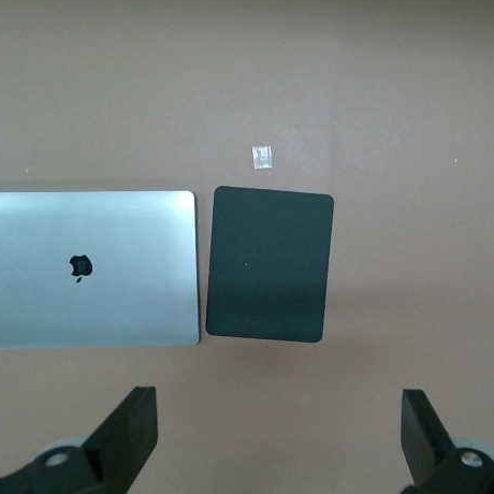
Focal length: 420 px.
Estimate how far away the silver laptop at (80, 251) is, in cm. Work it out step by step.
Actual span ≈ 20.8 cm
Endpoints: (80, 192), (82, 344)
Span in pixels = √((82 − 80)² + (344 − 192)²) = 152 px
Depth = focal length × actual span ÷ span in pixels = 420 × 20.8 ÷ 152 = 57.5 cm
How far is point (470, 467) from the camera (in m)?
0.100
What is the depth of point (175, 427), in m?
0.592
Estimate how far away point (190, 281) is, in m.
0.565
